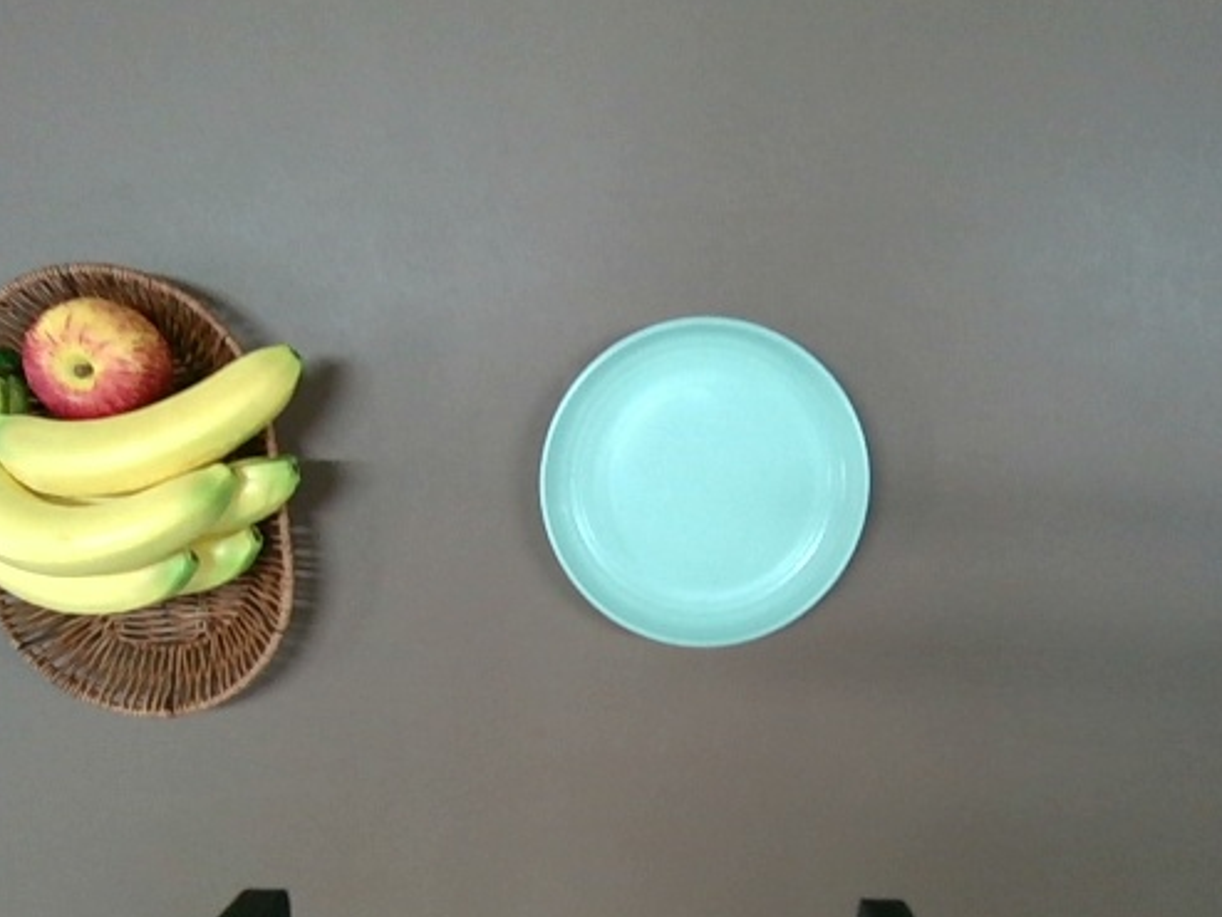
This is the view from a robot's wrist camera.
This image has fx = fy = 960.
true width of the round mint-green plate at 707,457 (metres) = 0.198
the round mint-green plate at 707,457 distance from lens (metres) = 0.595
